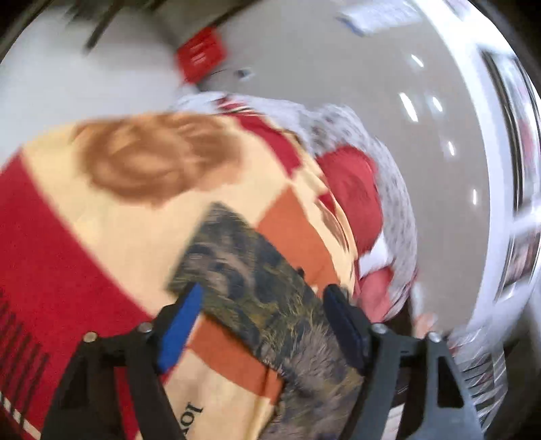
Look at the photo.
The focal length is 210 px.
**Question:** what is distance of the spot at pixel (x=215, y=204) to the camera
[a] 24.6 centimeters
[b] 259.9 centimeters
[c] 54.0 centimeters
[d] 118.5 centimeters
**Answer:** [a]

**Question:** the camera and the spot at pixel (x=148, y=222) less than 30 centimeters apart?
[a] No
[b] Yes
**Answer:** [b]

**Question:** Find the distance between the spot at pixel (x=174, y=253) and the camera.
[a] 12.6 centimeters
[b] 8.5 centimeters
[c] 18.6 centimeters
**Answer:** [c]

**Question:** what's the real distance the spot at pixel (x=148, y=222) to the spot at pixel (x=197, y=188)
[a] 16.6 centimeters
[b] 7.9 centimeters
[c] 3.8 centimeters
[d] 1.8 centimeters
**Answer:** [b]

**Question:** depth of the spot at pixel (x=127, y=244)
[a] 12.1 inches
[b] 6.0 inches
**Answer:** [b]

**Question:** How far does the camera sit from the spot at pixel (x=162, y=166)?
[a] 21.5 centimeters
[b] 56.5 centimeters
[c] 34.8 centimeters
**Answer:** [a]

